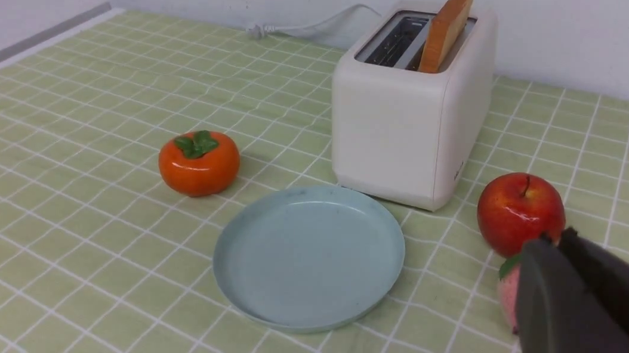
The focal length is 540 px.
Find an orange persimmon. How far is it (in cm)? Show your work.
Location: (197, 161)
Edge pixels: (159, 171), (239, 155)
Size in the image = √((239 - 159)² + (171 - 155)²) = 82 px
Real size ≈ 9.1 cm
Depth = focal length · real size / size in the image = 540 · 9.1 / 82 = 59.9 cm
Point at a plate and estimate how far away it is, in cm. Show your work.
Location: (309, 253)
Edge pixels: (213, 266), (404, 253)
Size in the image = √((404 - 213)² + (266 - 253)²) = 191 px
Real size ≈ 18.8 cm
Depth = focal length · real size / size in the image = 540 · 18.8 / 191 = 53.2 cm
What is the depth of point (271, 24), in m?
1.039
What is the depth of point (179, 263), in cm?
55.6
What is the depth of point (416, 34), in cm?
60.5
